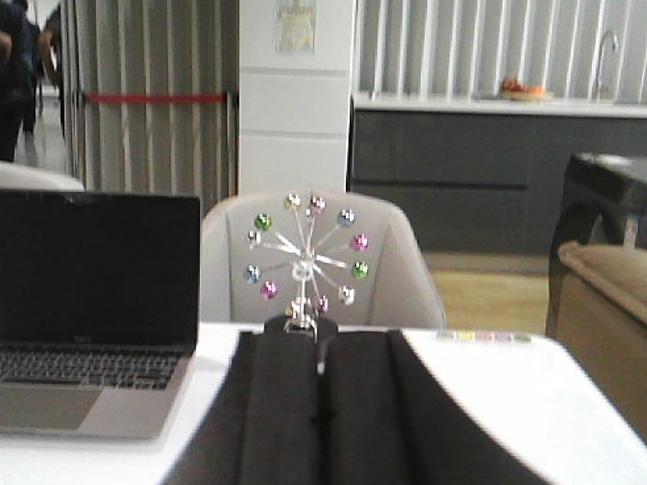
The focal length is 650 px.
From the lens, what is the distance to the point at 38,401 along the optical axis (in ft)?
2.397

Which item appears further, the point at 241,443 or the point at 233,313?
the point at 233,313

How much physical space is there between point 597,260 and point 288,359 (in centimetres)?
168.4

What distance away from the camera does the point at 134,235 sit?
0.855 m

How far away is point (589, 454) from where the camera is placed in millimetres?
700

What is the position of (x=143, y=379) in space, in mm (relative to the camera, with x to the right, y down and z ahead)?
(-216, 164, 788)

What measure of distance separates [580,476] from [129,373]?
51.1 cm

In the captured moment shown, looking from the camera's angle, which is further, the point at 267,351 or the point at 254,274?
the point at 254,274

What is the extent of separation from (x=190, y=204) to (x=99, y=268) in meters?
0.149

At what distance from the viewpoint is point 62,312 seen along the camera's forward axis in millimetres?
870

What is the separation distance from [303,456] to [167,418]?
26.34 inches

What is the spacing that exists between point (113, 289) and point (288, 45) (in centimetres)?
259.7

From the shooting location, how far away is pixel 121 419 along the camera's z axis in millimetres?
705

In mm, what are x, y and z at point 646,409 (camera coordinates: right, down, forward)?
(644, 332, 1341)

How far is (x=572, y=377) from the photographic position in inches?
33.75

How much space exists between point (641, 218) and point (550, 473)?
1.342 metres

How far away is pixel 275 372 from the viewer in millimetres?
104

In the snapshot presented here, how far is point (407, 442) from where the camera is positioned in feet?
0.293

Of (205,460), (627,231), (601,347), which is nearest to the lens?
(205,460)

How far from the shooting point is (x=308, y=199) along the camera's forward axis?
1.182m

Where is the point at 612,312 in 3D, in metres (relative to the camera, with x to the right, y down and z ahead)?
(0.662, 0.158, 1.525)

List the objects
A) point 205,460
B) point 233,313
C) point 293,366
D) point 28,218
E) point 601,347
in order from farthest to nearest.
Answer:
point 601,347
point 233,313
point 28,218
point 293,366
point 205,460
